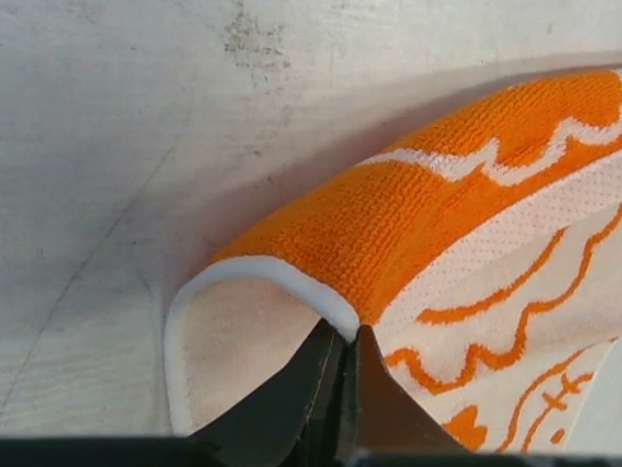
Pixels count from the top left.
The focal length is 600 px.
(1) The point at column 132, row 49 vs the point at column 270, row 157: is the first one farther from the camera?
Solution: No
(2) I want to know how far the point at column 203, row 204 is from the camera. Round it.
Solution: About 0.16 meters from the camera.
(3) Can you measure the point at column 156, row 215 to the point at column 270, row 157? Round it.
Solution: It's about 0.03 meters.
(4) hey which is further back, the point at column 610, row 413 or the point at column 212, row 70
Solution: Looks like the point at column 610, row 413.
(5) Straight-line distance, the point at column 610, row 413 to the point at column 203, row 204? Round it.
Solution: Roughly 0.33 meters in a straight line.
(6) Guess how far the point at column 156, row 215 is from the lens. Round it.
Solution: Close to 0.15 meters.
